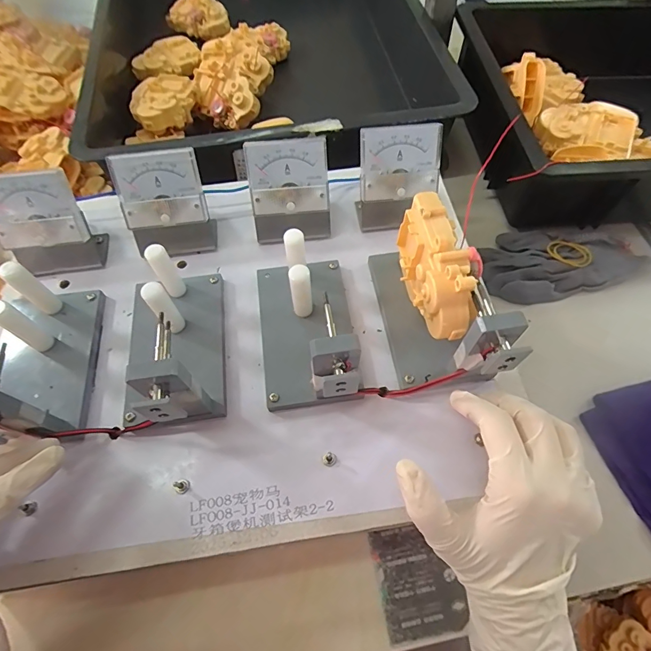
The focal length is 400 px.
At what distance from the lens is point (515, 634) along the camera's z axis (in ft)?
0.750

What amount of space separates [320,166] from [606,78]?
638mm

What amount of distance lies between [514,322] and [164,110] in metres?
0.440

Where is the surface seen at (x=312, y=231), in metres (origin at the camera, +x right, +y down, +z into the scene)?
(-0.011, -0.082, 0.350)

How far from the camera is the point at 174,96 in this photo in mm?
464

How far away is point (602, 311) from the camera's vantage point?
392 millimetres

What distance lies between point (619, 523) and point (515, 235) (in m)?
0.281

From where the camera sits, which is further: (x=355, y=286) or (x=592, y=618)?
(x=592, y=618)

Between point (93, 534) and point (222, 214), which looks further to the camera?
point (222, 214)

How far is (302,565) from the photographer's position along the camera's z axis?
0.302 m

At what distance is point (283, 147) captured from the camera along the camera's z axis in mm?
309

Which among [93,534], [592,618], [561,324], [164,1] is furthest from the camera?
[164,1]

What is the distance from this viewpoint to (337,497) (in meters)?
0.255

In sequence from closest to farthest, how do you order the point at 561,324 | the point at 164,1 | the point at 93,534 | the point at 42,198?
the point at 93,534
the point at 42,198
the point at 561,324
the point at 164,1

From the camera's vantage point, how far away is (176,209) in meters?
0.318

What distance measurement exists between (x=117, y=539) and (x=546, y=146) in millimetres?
524

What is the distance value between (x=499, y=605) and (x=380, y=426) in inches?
4.75

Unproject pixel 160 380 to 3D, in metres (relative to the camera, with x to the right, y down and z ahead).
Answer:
(-0.089, 0.030, 0.216)

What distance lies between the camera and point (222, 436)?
27.6 centimetres

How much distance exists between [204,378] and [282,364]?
0.055m

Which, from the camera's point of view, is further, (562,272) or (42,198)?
(562,272)

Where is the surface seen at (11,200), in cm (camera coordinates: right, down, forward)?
(-23.6, -9.3, 30.0)

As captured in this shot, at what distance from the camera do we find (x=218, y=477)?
0.263m
